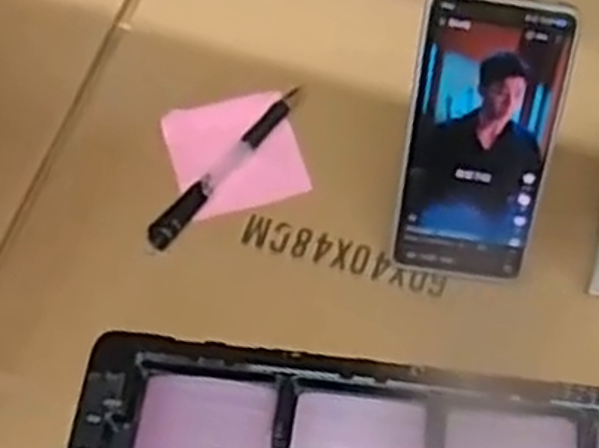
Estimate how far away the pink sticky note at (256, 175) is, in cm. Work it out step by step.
Edges: (172, 169), (297, 136)
Actual size across the line of sight ≈ 7.8 cm
Apparent size = √((297 - 172)² + (169 - 136)²) = 129 px
Focal length ≈ 1040 px
Distance from the camera = focal length × actual size / apparent size = 1040 × 7.8 / 129 = 62.9 cm
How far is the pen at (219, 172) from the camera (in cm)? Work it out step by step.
Edges: (149, 244), (300, 93)
Actual size across the line of sight ≈ 12.7 cm
Apparent size = √((300 - 149)² + (244 - 93)²) = 214 px
Distance from the camera = focal length × actual size / apparent size = 1040 × 12.7 / 214 = 61.7 cm
